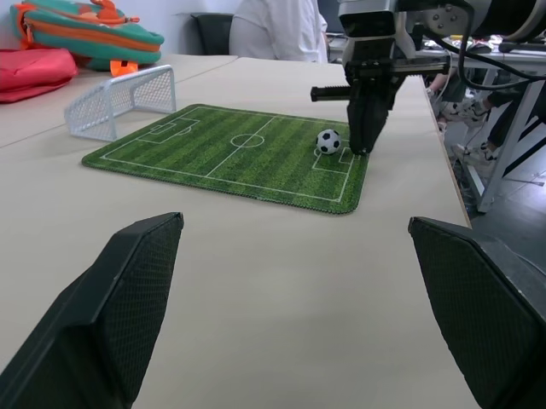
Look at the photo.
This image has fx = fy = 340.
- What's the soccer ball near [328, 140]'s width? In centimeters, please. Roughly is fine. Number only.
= 2
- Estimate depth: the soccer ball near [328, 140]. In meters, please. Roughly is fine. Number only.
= 0.30
